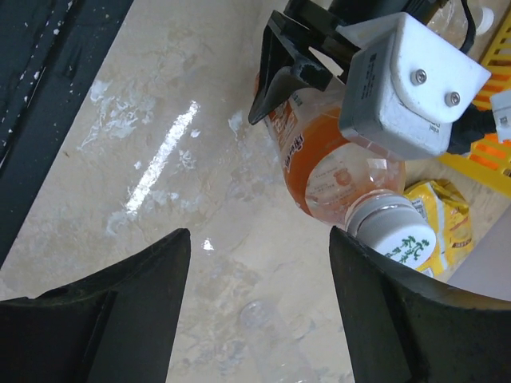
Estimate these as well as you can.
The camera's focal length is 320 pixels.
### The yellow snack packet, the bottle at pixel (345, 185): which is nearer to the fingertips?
bottle

